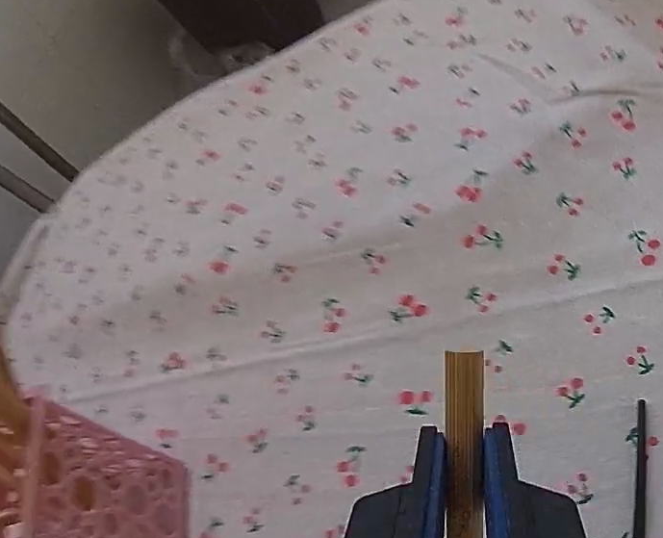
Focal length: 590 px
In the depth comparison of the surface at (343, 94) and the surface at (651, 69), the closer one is the surface at (651, 69).
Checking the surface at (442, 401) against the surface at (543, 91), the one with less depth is the surface at (442, 401).
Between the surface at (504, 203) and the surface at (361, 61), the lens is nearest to the surface at (504, 203).
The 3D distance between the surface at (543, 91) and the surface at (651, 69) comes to 2.3 inches.
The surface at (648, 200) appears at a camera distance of 9.3 inches.
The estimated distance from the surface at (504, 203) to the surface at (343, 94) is 6.2 inches.
